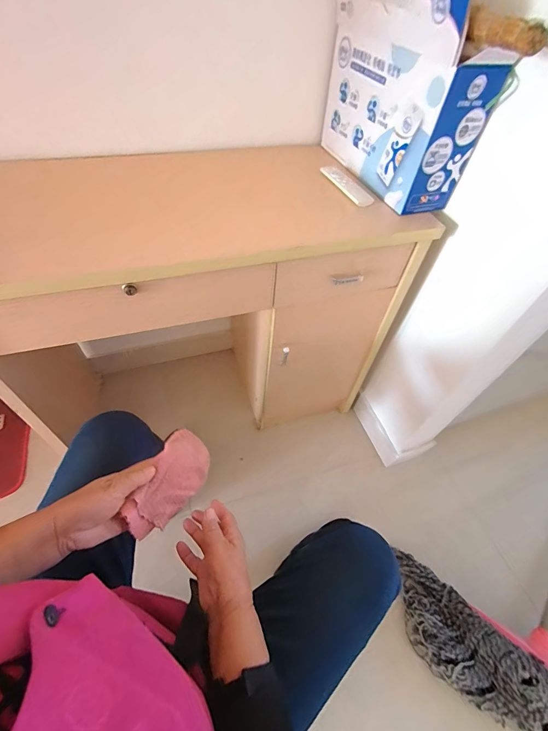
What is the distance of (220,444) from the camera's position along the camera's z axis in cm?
107.5

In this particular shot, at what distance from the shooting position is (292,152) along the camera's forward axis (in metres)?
0.743

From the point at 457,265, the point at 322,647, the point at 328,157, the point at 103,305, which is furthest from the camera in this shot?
the point at 457,265

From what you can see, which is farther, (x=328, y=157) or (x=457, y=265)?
(x=457, y=265)

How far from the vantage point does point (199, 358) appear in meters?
1.274

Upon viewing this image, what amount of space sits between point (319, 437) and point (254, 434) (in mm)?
212

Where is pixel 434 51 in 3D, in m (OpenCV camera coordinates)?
(0.225, -0.440, 0.469)

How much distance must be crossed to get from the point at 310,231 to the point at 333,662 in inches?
26.60

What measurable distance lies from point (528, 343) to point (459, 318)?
0.843ft

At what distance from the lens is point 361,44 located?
0.593 metres

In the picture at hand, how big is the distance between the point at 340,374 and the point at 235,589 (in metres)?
0.640

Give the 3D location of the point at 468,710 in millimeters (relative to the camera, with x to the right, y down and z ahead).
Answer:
(411, 730, 708)

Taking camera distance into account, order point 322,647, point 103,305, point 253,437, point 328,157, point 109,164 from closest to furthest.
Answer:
1. point 322,647
2. point 103,305
3. point 109,164
4. point 328,157
5. point 253,437

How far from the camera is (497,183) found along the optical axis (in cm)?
78.2

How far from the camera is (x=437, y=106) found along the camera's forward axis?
492 millimetres

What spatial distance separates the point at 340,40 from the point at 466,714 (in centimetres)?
138.8

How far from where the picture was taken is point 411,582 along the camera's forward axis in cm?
84.1

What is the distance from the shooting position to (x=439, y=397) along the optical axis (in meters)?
0.762

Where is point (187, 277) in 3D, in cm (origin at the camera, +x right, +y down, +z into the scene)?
(-13.7, -14.0, 53.4)

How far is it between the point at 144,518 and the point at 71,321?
1.067 feet

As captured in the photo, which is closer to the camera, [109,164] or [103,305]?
[103,305]

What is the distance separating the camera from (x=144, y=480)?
1.426 ft

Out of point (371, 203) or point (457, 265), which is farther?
point (457, 265)
